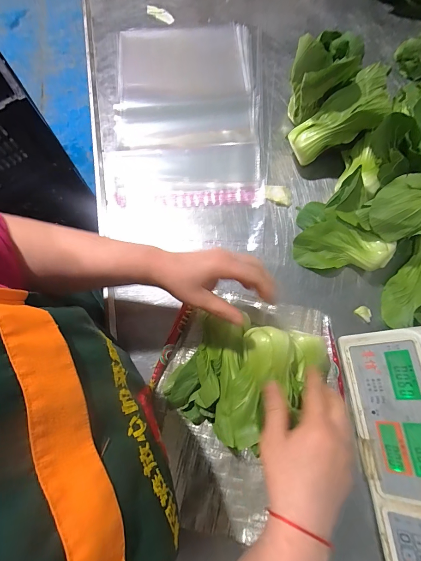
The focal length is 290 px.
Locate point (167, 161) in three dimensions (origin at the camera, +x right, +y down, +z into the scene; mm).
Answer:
(-74, -205, 503)

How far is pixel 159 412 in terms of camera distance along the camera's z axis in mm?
400

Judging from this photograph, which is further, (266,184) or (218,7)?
(218,7)

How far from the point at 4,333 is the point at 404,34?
0.85 meters

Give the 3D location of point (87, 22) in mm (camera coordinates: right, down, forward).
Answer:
(-248, -519, 590)

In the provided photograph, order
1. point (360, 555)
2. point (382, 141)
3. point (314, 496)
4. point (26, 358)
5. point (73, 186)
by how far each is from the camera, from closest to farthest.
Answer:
1. point (26, 358)
2. point (314, 496)
3. point (360, 555)
4. point (382, 141)
5. point (73, 186)

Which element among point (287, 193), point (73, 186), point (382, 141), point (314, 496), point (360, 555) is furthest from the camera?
point (73, 186)

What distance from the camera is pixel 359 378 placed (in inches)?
15.67

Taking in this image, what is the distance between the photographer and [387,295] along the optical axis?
0.45 meters

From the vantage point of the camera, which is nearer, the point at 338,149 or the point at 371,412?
the point at 371,412

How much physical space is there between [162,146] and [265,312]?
0.34 metres

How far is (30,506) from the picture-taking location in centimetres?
15.5

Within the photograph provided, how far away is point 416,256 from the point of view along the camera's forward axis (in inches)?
17.44

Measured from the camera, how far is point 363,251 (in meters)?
0.43

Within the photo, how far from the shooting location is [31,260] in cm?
30.7

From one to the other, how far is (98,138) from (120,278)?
1.082ft

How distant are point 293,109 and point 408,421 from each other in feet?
1.62

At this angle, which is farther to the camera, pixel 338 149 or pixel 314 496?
pixel 338 149

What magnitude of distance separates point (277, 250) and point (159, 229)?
200mm

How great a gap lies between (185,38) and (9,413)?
697 millimetres

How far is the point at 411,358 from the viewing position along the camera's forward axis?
361 mm

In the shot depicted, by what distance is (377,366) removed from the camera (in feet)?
1.26

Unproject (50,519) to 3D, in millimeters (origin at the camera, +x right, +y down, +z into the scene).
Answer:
(-85, 127, 155)
